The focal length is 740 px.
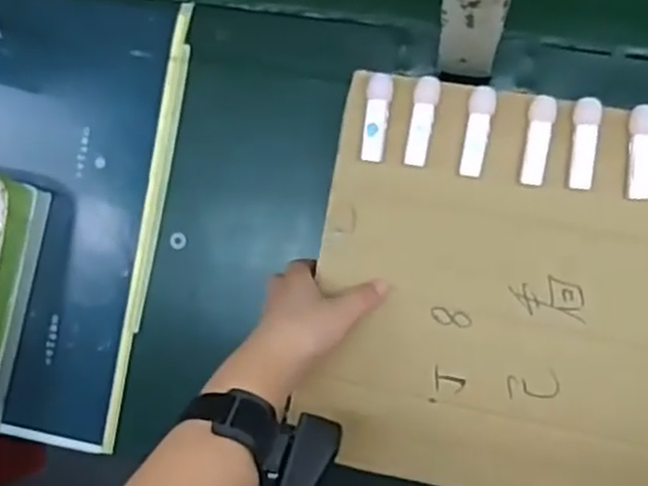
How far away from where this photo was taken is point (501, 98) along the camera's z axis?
550mm

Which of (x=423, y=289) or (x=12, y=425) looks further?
(x=12, y=425)

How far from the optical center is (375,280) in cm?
56.4

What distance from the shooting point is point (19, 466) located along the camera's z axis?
51.79 inches

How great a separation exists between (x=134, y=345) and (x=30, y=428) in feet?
0.429

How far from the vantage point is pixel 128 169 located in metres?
0.663

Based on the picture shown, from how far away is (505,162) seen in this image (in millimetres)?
549

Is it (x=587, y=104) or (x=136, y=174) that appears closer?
(x=587, y=104)

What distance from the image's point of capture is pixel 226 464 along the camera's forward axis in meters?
0.436

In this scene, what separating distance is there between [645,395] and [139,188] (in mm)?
451

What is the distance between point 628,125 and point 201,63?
35.0 centimetres

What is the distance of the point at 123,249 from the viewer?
0.672 m

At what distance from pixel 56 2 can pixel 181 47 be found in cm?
13.0

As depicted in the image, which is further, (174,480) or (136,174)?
(136,174)

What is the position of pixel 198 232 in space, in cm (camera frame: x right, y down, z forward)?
(-11.2, -0.8, 65.7)

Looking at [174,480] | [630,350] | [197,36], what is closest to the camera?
[174,480]

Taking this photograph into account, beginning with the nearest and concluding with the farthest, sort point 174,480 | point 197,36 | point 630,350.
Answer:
1. point 174,480
2. point 630,350
3. point 197,36

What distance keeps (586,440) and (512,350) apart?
0.276ft

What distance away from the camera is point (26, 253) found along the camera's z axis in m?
0.644

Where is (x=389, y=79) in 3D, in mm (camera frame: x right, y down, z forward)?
(48, -120, 558)

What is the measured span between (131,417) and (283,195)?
0.245 m

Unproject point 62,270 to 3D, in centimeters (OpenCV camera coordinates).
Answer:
(-24.7, 2.7, 69.0)

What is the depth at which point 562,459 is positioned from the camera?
53.9 cm
